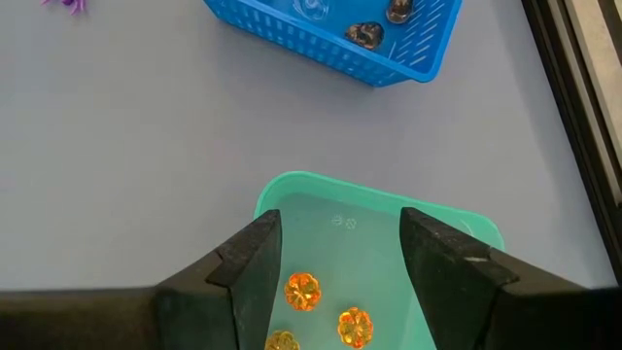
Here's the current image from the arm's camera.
- Work out how far the gripper fingertips are from the blue basket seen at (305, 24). Report lengths in cm. Number only.
= 11.2
- If I wanted my jaws lined up with the teal container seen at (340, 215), how far would I slide sideways (cm)?
= 1.0 right
- Quick check: fingertips to the teal container, along the approach axis, how far (cm)? Number only.
= 9.5
